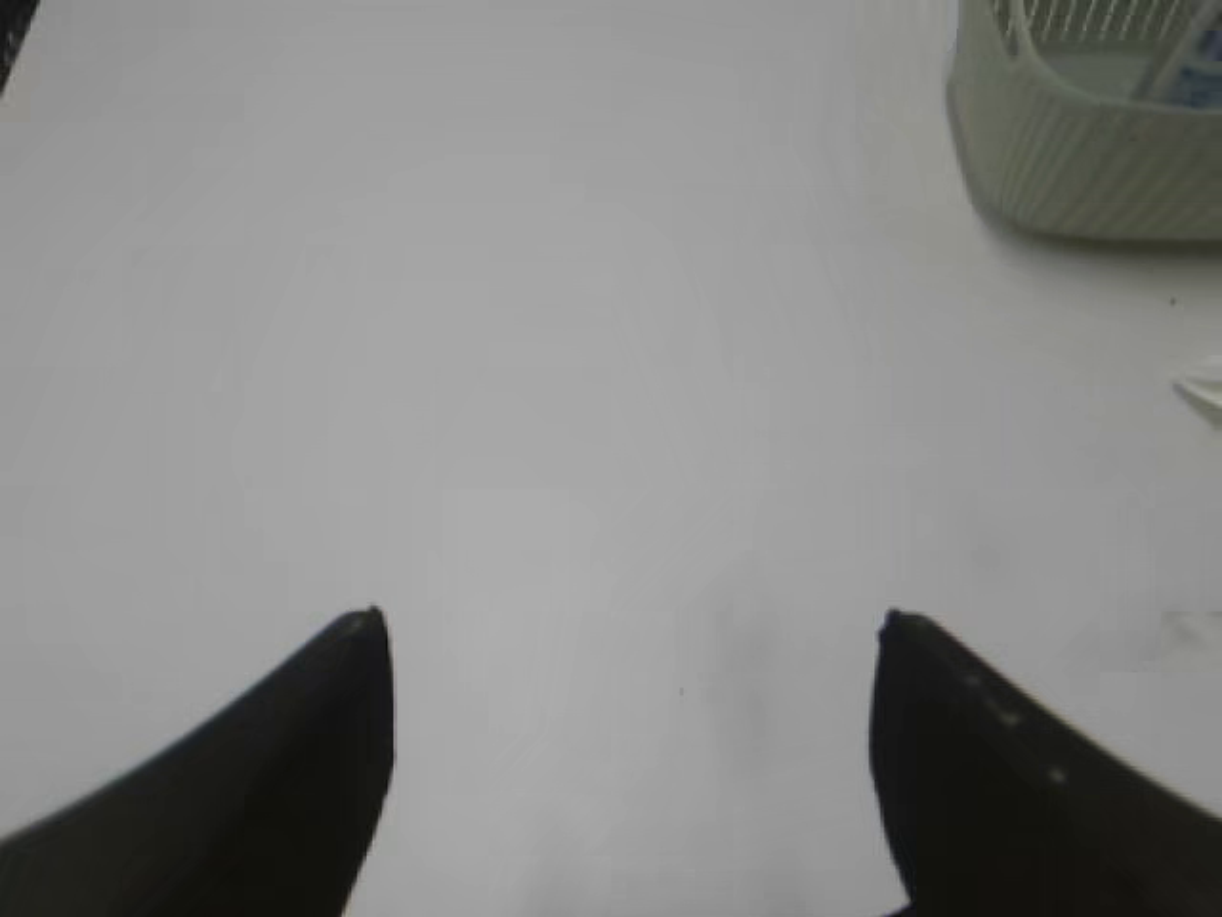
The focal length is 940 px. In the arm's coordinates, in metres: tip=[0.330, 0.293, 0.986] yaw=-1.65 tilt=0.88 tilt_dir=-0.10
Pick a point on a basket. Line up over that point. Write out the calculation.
Basket: pixel (1070, 161)
Where the gripper would land: (603, 861)
Error right in the picture ≈ 0.203 m
Error up in the picture ≈ 0.281 m
Picture right, in the arm's axes = (cos(yaw), sin(yaw)) = (cos(-1.65), sin(-1.65)) = (-0.079, -0.997)
Picture up, in the arm's axes = (-sin(yaw), cos(yaw)) = (0.997, -0.079)
Move = error right × picture right + error up × picture up = 0.203 × (-0.079, -0.997) + 0.281 × (0.997, -0.079) = (0.264, -0.225) m
Target = tip + move = (0.330, 0.293) + (0.264, -0.225) = (0.594, 0.068) m
Length of the move = √(0.264² + (-0.225)²) = 0.347 m
Lined up to begin with (within 0.02 m)? 0.347 ≥ 0.02, so no
